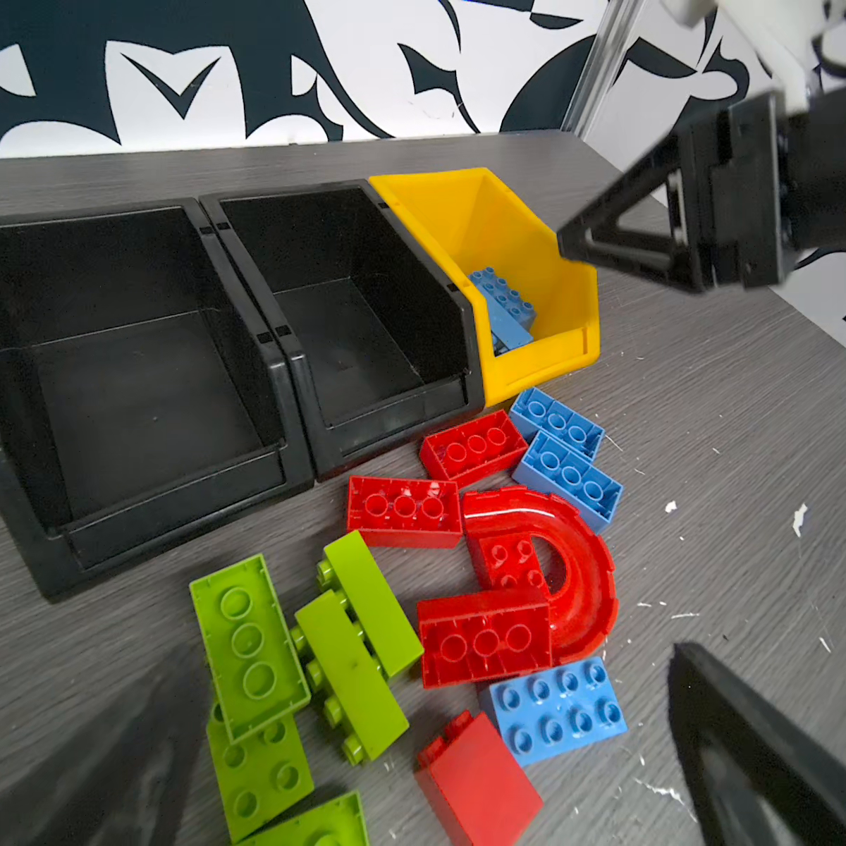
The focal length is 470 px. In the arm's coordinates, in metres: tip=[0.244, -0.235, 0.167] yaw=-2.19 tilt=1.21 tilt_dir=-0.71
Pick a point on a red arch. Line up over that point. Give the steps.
Red arch: pixel (511, 509)
Where the gripper would land: (347, 781)
Gap right in the picture ≈ 0.085 m
Gap up in the picture ≈ 0.124 m
Picture right, in the arm's axes = (cos(yaw), sin(yaw)) = (cos(-2.19), sin(-2.19)) = (-0.580, -0.814)
Picture up, in the arm's axes = (-sin(yaw), cos(yaw)) = (0.814, -0.580)
Move = gap right × picture right + gap up × picture up = 0.085 × (-0.580, -0.814) + 0.124 × (0.814, -0.580) = (0.052, -0.141) m
Target = tip + move = (0.244, -0.235) + (0.052, -0.141) = (0.296, -0.376) m
Distance to move = √(0.052² + (-0.141)²) = 0.150 m
Lined up to begin with (within 0.02 m)? 0.150 ≥ 0.02, so no
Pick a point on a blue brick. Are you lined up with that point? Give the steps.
Blue brick: pixel (553, 712)
Where the gripper would land: (347, 781)
Gap right in the picture ≈ 0.094 m
Gap up in the picture ≈ 0.024 m
Picture right, in the arm's axes = (cos(yaw), sin(yaw)) = (cos(-2.19), sin(-2.19)) = (-0.580, -0.814)
Picture up, in the arm's axes = (-sin(yaw), cos(yaw)) = (0.814, -0.580)
Move = gap right × picture right + gap up × picture up = 0.094 × (-0.580, -0.814) + 0.024 × (0.814, -0.580) = (-0.035, -0.090) m
Target = tip + move = (0.244, -0.235) + (-0.035, -0.090) = (0.209, -0.325) m
Distance to move = √((-0.035)² + (-0.090)²) = 0.097 m
Lined up (within 0.02 m)? 0.097 ≥ 0.02, so no
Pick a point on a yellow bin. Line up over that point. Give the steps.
Yellow bin: pixel (460, 209)
Where the gripper would land: (347, 781)
Gap right in the picture ≈ 0.054 m
Gap up in the picture ≈ 0.385 m
Picture right, in the arm's axes = (cos(yaw), sin(yaw)) = (cos(-2.19), sin(-2.19)) = (-0.580, -0.814)
Picture up, in the arm's axes = (-sin(yaw), cos(yaw)) = (0.814, -0.580)
Move = gap right × picture right + gap up × picture up = 0.054 × (-0.580, -0.814) + 0.385 × (0.814, -0.580) = (0.282, -0.267) m
Target = tip + move = (0.244, -0.235) + (0.282, -0.267) = (0.526, -0.502) m
Distance to move = √(0.282² + (-0.267)²) = 0.388 m
Lined up to begin with (within 0.02 m)? 0.388 ≥ 0.02, so no
